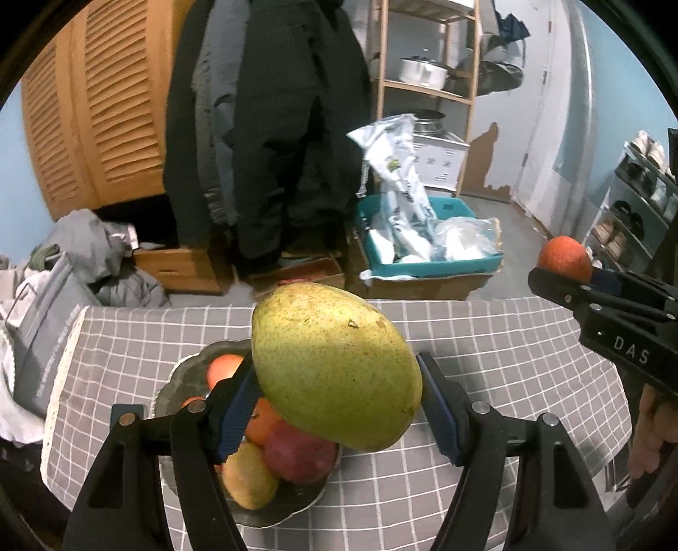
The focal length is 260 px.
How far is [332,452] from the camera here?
0.23m

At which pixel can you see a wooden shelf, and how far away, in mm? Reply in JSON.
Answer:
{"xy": [428, 90], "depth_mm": 551}

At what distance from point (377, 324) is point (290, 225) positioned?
2.047ft

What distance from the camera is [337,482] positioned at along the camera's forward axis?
0.24 meters

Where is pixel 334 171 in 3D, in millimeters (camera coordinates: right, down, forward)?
(-5, -258, 543)

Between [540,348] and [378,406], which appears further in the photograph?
[540,348]

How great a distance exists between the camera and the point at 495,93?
1044 mm

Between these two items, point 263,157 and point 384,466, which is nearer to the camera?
point 384,466

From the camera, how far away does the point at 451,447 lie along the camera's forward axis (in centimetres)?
6.1

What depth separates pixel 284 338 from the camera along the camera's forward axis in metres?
0.08

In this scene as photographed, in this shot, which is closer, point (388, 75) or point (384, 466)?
point (384, 466)

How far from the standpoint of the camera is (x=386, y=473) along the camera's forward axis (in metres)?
0.24

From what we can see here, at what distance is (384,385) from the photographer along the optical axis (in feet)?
0.26

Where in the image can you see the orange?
[564,259]

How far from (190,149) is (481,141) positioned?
165.8 cm

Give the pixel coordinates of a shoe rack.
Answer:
(636, 204)

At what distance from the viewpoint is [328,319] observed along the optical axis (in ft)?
0.27

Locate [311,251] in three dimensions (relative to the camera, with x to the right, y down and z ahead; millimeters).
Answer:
(-90, -120, 893)

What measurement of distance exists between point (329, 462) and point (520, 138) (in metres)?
2.02

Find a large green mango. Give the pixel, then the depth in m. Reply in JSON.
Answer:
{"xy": [335, 365], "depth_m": 0.077}

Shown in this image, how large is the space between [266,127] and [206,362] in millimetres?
405

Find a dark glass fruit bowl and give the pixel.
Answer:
(187, 373)
